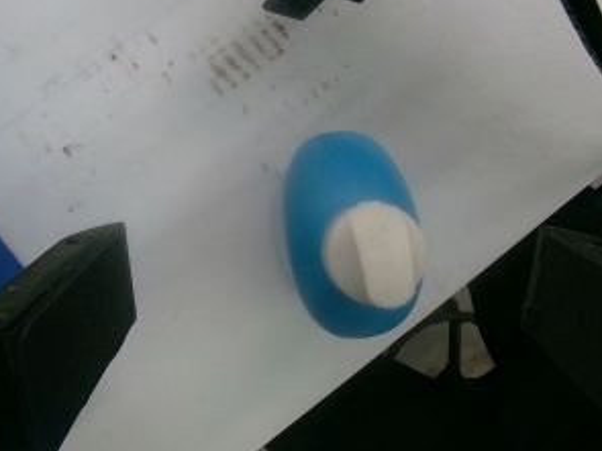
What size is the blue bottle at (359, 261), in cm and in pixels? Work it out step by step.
Real span ≈ 8.1 cm
Endpoints: (324, 133), (379, 334)
Span in pixels = √((379 − 324)² + (334 − 133)²) = 208 px
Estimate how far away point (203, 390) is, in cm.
32.3
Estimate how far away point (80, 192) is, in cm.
32.1
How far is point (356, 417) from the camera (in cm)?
43.5
